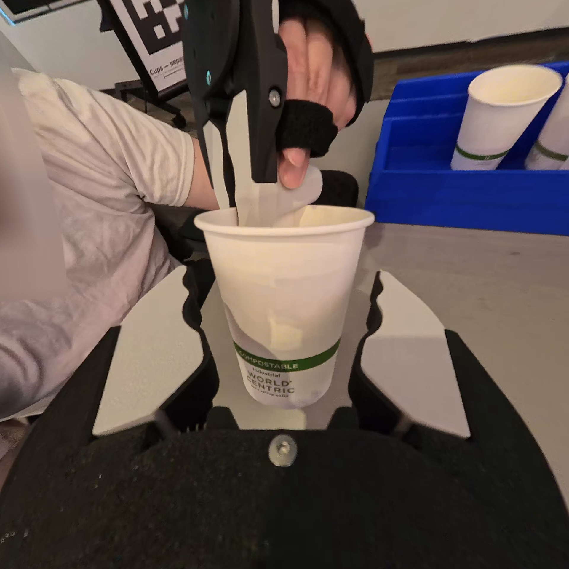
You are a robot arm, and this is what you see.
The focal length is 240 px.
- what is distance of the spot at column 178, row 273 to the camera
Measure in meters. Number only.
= 0.112
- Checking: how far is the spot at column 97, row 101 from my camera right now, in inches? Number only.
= 11.6
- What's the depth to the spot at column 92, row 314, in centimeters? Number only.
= 32.6
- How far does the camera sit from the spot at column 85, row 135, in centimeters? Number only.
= 27.8
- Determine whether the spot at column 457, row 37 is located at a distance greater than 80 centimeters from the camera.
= yes
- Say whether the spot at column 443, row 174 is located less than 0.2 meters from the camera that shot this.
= no
